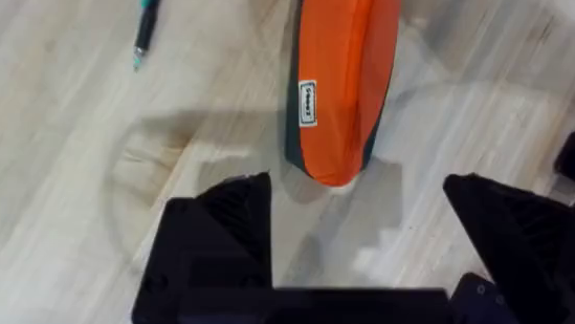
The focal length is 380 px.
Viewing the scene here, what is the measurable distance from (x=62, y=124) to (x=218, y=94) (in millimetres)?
138

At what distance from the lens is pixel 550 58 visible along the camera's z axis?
38.6cm

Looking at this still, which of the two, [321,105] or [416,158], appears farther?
[416,158]

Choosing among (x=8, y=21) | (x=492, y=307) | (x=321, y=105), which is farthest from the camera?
(x=492, y=307)

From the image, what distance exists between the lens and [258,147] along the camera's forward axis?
34.8 cm

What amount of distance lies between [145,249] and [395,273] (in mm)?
231

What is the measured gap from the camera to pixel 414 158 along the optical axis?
0.367 metres

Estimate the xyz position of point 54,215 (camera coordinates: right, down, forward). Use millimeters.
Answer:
(-202, 46, 324)

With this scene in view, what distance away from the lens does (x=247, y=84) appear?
346 millimetres

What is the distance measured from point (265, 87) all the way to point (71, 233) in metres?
0.214

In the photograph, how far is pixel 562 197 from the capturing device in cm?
38.8

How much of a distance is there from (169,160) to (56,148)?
97mm

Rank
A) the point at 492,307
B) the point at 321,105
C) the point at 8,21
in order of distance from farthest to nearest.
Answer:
the point at 492,307
the point at 8,21
the point at 321,105

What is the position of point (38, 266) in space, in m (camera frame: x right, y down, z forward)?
(-0.215, 0.090, 0.323)

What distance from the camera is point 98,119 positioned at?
1.079ft

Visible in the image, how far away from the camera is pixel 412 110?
0.367m

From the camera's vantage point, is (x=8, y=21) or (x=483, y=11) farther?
(x=483, y=11)

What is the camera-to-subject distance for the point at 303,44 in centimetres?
31.9

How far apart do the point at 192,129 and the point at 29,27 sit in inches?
6.49

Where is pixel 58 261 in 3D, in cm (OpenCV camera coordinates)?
(-19.9, 8.6, 32.5)

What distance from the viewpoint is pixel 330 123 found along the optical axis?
288mm

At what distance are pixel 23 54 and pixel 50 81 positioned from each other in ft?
0.107

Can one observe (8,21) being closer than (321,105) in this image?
No
